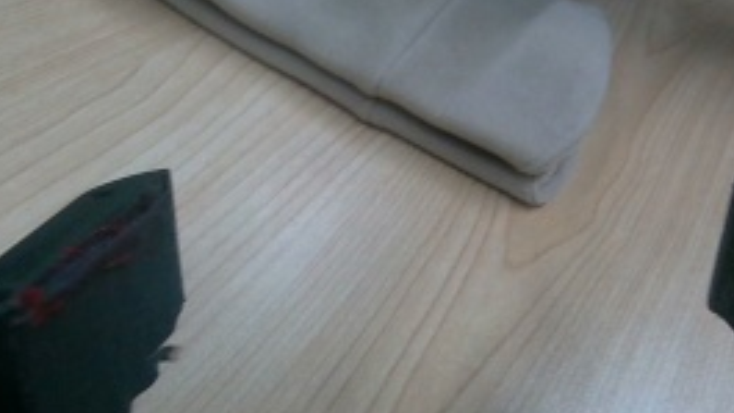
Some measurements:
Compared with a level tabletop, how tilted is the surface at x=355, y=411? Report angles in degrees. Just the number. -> 0
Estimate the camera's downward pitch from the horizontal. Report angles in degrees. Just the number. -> 51
